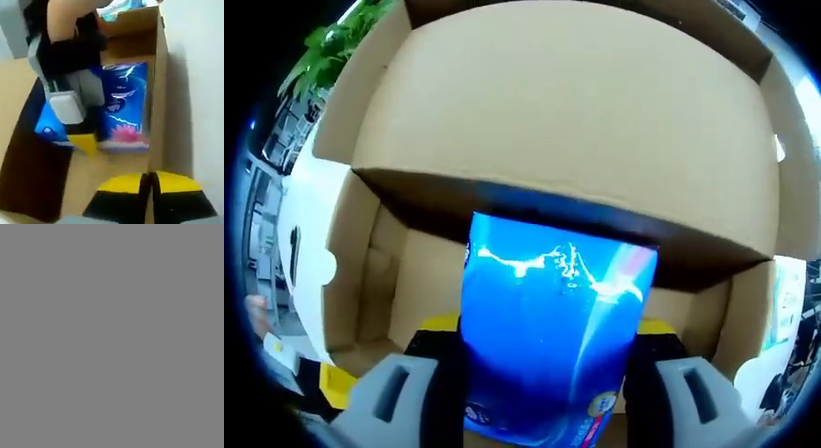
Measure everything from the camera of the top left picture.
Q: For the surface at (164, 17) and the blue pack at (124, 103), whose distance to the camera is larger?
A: surface at (164, 17)
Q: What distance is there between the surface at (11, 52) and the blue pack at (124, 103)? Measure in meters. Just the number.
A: 0.111
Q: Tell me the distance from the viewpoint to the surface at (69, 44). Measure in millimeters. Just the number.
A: 119
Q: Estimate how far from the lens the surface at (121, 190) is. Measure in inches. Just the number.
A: 3.6
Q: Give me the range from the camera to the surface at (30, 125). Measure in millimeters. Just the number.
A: 202
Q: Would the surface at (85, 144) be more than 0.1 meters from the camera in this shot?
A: Yes.
